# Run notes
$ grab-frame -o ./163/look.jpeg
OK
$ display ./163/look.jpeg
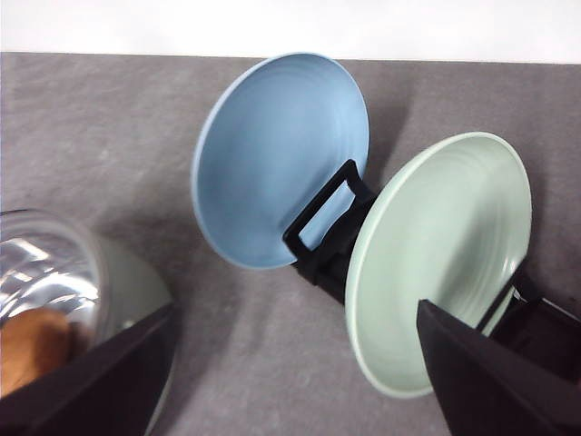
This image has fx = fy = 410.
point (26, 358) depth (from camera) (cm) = 35
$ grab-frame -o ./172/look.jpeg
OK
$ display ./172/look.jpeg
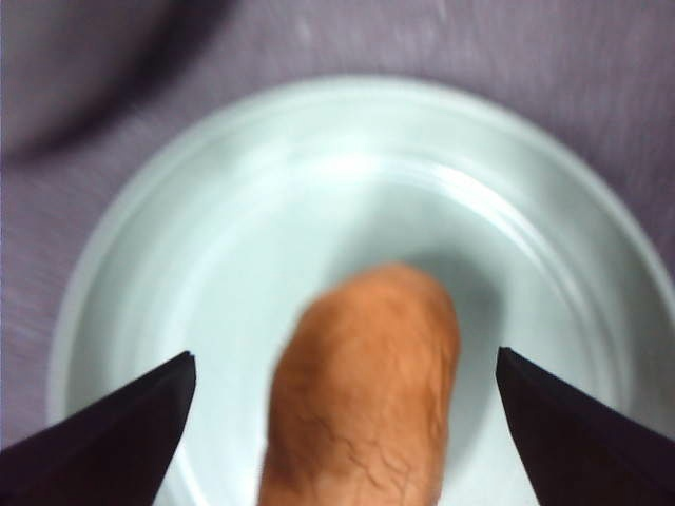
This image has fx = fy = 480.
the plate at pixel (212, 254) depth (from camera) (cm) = 18
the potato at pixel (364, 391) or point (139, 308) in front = potato at pixel (364, 391)
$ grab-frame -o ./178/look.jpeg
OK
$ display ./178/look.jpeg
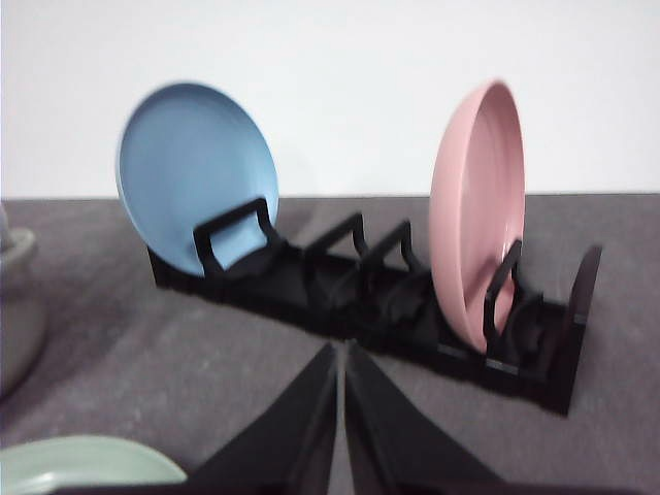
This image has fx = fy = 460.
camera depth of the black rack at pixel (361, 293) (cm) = 38
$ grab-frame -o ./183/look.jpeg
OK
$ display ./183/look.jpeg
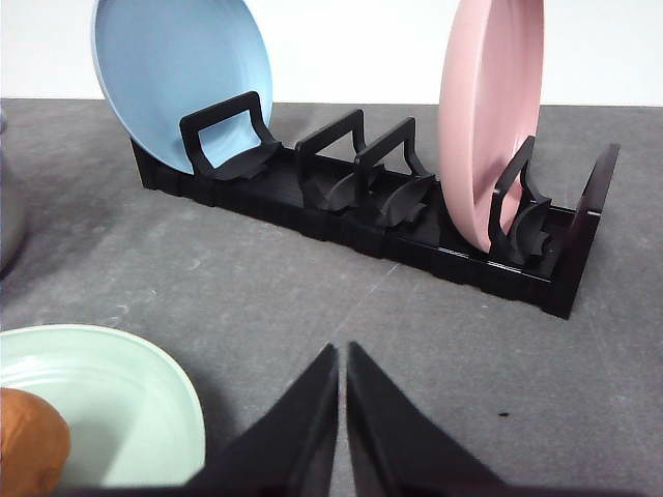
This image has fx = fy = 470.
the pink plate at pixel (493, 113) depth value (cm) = 38
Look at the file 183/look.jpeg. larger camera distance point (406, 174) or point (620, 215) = point (406, 174)
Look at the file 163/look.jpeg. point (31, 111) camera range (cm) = 70
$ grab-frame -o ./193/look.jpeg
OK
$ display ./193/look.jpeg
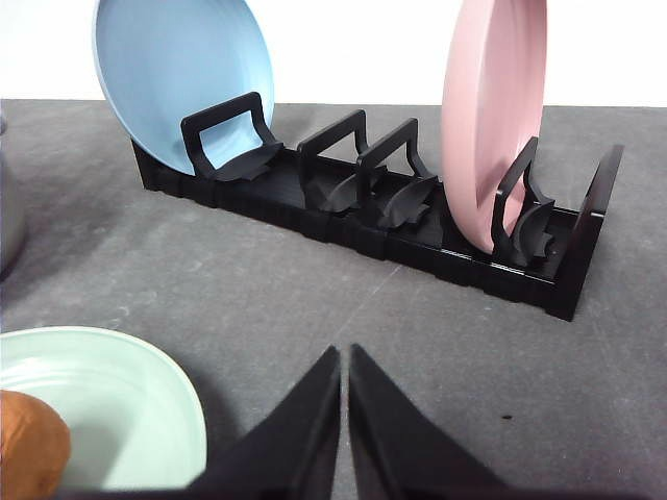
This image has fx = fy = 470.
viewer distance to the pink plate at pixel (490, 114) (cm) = 36
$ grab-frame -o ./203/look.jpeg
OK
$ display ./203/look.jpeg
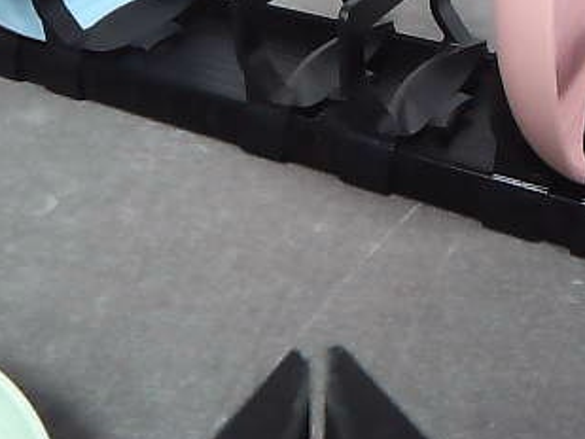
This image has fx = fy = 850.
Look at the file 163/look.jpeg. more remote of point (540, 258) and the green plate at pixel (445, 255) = point (540, 258)
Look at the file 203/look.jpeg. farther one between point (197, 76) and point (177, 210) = point (197, 76)
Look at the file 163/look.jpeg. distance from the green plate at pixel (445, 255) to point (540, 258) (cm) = 12
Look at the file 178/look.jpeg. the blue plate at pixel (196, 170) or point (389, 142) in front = blue plate at pixel (196, 170)
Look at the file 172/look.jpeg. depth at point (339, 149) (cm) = 17
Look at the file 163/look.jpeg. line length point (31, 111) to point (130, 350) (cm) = 76
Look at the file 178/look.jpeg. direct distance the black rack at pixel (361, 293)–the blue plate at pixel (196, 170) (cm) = 24
